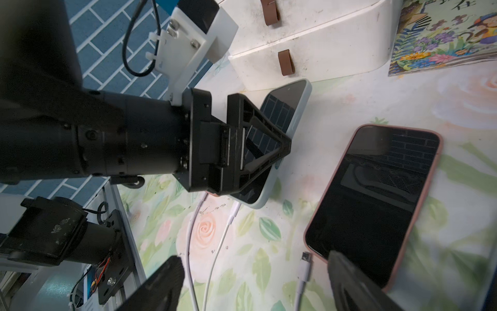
The separation between the fingertips and the pink-cased phone measures 15.8 cm.
